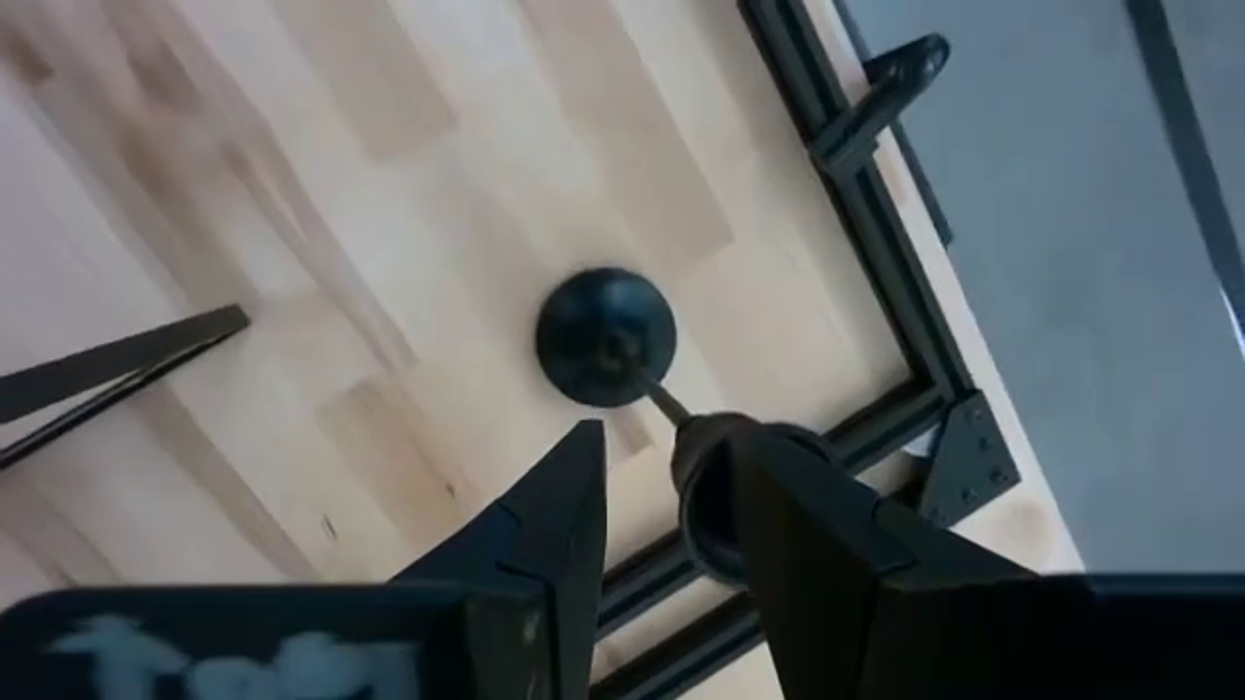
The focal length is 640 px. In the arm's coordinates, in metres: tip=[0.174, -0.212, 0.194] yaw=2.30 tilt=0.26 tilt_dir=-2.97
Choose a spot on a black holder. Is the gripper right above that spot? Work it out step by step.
Black holder: at (607, 335)
Going straight down, the gripper lands at: (575, 332)
Gap right in the picture ≈ 0.015 m
Gap up in the picture ≈ -0.001 m
Picture right, in the arm's axes = (cos(yaw), sin(yaw)) = (cos(2.30), sin(2.30)) = (-0.666, 0.746)
Picture up, in the arm's axes = (-sin(yaw), cos(yaw)) = (-0.746, -0.666)
Move = gap right · picture right + gap up · picture up = 0.015 · (-0.666, 0.746) + (-0.001) · (-0.746, -0.666) = (-0.009, 0.012) m
Goal = tip + move = (0.174, -0.212) + (-0.009, 0.012) = (0.165, -0.200) m
Length of the move = √((-0.009)² + 0.012²) = 0.015 m
Lined up (within 0.02 m)? 0.015 < 0.02, so yes
